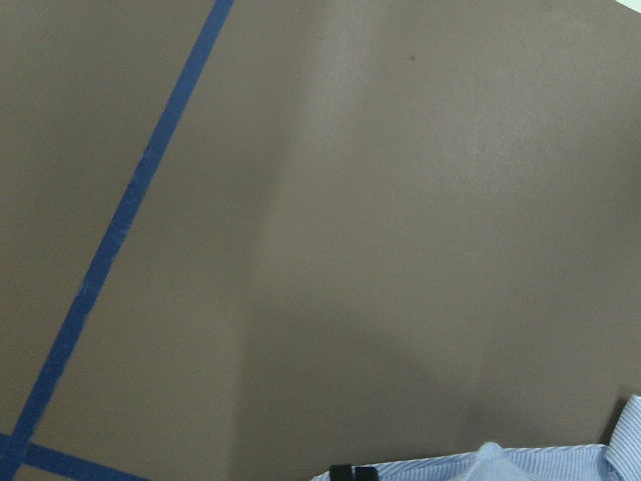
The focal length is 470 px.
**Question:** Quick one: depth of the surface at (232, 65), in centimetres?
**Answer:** 27.6 cm, roughly.

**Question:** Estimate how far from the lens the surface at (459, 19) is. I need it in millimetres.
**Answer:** Somewhere near 313 mm.

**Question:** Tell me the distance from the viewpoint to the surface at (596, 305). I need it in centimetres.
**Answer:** Roughly 29.8 cm from the viewpoint.

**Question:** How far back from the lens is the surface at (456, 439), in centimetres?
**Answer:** It's 26.5 cm away.

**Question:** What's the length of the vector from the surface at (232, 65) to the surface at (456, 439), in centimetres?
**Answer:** ~25.3 cm

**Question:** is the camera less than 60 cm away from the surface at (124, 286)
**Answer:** yes

